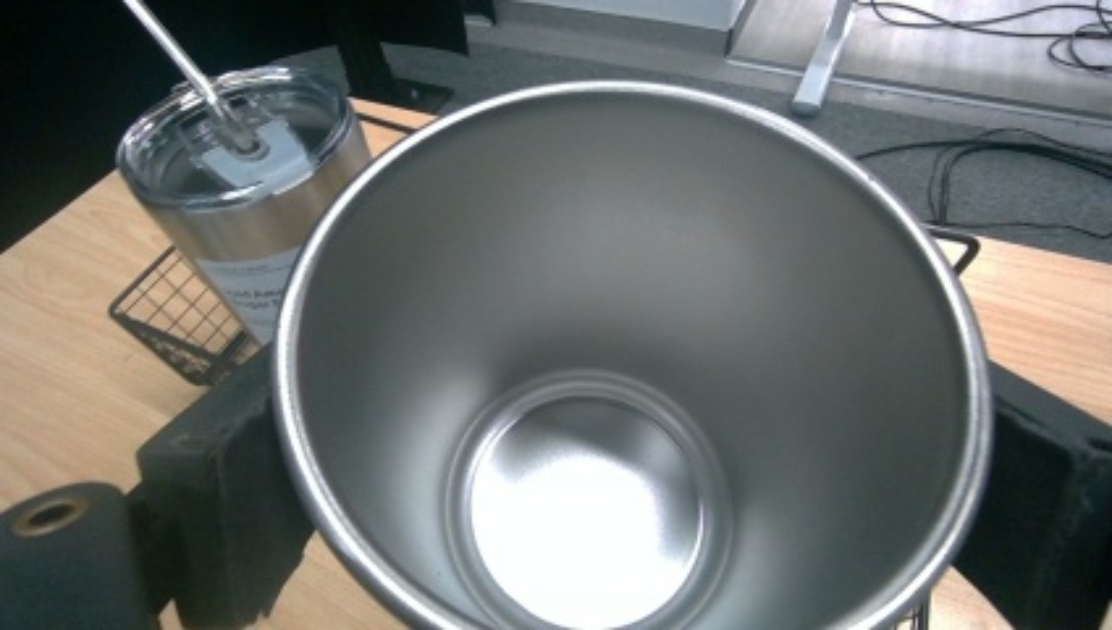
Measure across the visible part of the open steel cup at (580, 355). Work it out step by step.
Actual span ≈ 8.2 cm
Edge pixels: (274, 355), (984, 355)
Span in the image = 984 - 274 = 710 px
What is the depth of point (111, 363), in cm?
36.7
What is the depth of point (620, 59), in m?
1.683
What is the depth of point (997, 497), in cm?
6.8
